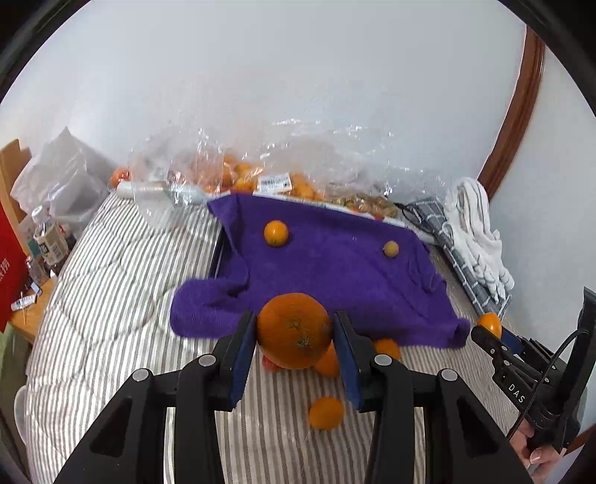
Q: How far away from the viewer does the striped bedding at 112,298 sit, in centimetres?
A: 19.9 cm
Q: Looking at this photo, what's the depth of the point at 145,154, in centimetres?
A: 29.3 cm
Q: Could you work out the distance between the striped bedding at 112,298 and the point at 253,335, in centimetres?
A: 21.2 cm
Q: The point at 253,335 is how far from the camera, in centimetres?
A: 10.5 cm
